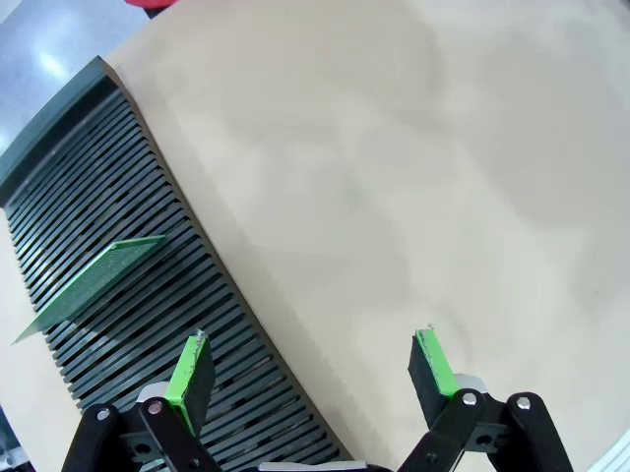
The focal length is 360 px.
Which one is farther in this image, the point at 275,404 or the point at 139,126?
the point at 139,126

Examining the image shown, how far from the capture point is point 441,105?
0.842 ft

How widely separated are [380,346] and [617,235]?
23.1 cm

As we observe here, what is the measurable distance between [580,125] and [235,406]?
14.36 inches

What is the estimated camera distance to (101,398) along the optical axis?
0.230 metres

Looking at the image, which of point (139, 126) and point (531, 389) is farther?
point (139, 126)

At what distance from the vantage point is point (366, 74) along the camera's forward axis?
26.5cm

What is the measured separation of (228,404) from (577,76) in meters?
0.414

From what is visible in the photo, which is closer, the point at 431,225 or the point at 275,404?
the point at 275,404

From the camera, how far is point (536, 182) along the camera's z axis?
24.2cm

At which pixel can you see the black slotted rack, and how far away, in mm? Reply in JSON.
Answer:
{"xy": [117, 196], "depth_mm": 246}

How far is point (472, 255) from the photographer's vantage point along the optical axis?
0.240m

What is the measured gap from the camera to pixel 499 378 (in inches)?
8.92

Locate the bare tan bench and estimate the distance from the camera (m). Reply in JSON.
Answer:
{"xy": [395, 176], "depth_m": 0.253}

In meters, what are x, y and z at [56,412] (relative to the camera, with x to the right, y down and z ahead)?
(-0.240, 0.160, 0.241)

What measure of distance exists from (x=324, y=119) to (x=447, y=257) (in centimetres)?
13.8

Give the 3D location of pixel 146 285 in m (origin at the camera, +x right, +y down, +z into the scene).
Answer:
(-0.122, 0.032, 0.238)

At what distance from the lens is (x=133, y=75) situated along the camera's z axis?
0.288 meters

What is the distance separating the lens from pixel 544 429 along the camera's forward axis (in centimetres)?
7.5
